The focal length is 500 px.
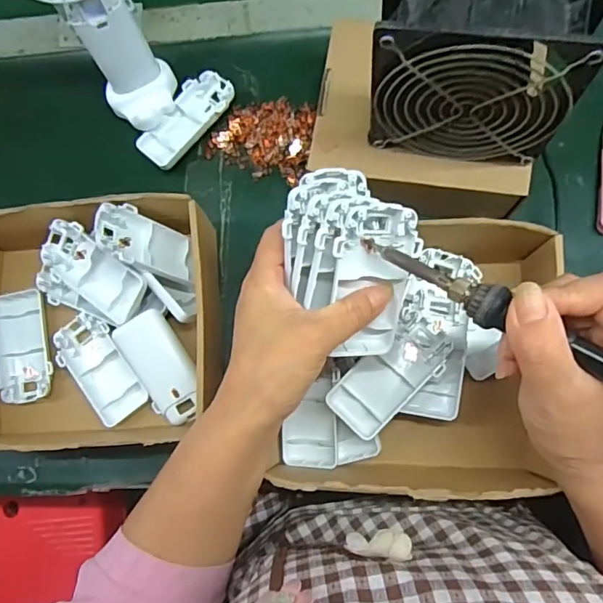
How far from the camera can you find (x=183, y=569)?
0.302m

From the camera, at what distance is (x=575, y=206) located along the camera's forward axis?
0.420m

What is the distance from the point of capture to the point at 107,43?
40.7cm

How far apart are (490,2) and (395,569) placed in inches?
12.03

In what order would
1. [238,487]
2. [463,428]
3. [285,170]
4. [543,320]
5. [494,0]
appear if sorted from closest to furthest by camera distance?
[543,320] → [494,0] → [238,487] → [463,428] → [285,170]

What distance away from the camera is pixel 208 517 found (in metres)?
0.302

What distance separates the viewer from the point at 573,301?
0.239 meters

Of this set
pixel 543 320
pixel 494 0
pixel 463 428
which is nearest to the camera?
pixel 543 320

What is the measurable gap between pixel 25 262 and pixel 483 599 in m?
0.458

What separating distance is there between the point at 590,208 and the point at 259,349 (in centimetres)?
30.9

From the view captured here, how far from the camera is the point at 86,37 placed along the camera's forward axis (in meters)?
0.399

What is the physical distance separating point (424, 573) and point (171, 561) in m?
0.156

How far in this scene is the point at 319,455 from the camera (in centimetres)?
37.6

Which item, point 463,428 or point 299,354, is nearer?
point 299,354

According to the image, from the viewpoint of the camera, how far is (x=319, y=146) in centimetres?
39.2

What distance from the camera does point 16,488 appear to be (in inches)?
15.93

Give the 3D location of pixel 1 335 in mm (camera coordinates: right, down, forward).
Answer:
(-261, 31, 422)

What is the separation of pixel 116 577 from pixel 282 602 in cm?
12.6

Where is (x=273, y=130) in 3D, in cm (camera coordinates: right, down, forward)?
(-2.5, -14.7, 44.8)

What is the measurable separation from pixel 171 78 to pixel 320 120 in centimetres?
15.4

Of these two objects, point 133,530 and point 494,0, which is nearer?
point 494,0

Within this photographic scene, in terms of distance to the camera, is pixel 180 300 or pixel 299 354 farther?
pixel 180 300

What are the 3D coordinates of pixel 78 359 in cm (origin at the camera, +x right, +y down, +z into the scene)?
(-19.2, 5.2, 41.8)
